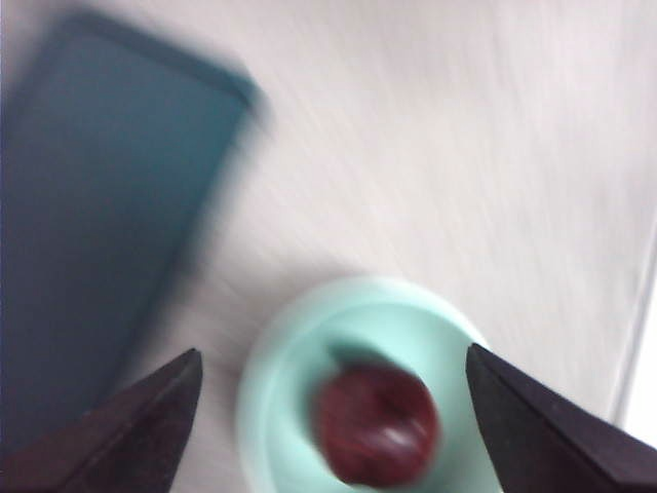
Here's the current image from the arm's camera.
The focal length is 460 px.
* **camera depth of point <54, 169>:** 272 mm
* **viewer distance to point <323, 167>:** 283 mm
* **distance camera to point <499, 364>:** 108 mm
* **range point <499, 364> to point <91, 95>:** 281 mm
* **direct distance point <33, 250>–point <323, 167>:** 170 mm
* **viewer distance to point <33, 250>:** 262 mm
* **point <201, 143> depth value:** 279 mm
